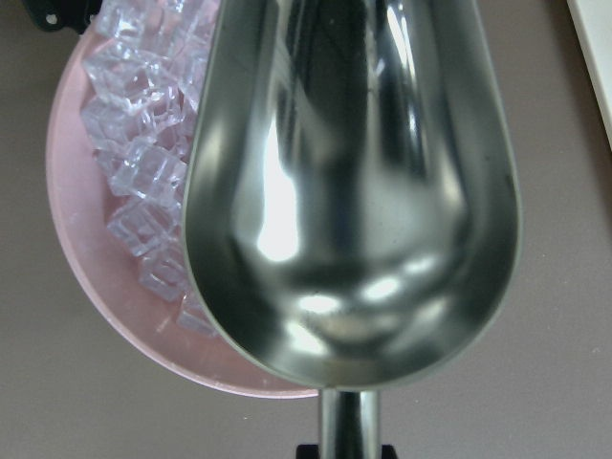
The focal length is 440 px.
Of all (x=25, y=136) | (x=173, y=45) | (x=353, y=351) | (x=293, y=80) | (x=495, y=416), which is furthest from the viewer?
(x=495, y=416)

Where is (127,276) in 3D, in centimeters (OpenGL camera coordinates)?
(-8.4, -2.3, -20.6)

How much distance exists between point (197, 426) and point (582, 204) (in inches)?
11.85

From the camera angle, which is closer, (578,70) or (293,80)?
(293,80)

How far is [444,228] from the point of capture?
0.155 m

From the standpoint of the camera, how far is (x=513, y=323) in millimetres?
305

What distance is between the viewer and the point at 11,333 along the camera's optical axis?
26.9 centimetres

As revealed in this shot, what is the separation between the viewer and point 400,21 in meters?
0.156

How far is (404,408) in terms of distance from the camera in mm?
296

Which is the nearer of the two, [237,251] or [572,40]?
[237,251]

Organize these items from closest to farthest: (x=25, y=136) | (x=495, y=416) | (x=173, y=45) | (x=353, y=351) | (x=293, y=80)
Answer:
(x=353, y=351)
(x=293, y=80)
(x=173, y=45)
(x=25, y=136)
(x=495, y=416)

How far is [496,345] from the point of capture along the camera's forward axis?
11.94 inches

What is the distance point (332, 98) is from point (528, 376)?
0.254 meters

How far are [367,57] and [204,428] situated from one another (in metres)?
0.242

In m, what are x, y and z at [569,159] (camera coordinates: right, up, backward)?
(0.183, 0.048, -0.309)

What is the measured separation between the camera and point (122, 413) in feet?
0.906

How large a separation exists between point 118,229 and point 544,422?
30.5 cm

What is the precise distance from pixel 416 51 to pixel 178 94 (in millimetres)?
114

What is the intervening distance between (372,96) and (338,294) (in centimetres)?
7.2

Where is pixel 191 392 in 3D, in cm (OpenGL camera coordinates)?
(-7.3, -10.5, -28.1)

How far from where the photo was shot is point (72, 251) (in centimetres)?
18.1

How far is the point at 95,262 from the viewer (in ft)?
0.625

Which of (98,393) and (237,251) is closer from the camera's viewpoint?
(237,251)
